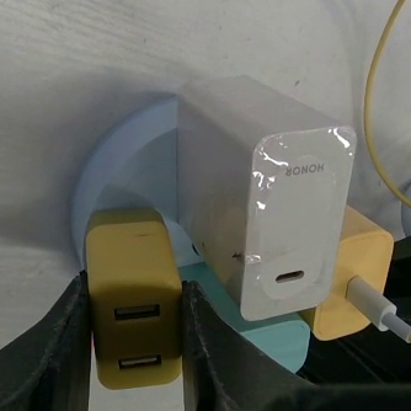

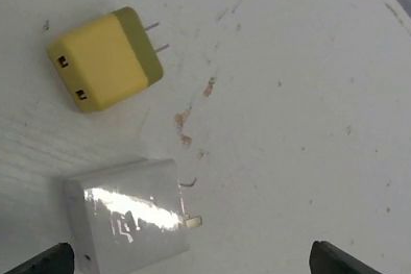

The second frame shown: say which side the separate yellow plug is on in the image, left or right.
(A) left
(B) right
(A) left
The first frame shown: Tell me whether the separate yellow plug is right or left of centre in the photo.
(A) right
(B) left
(B) left
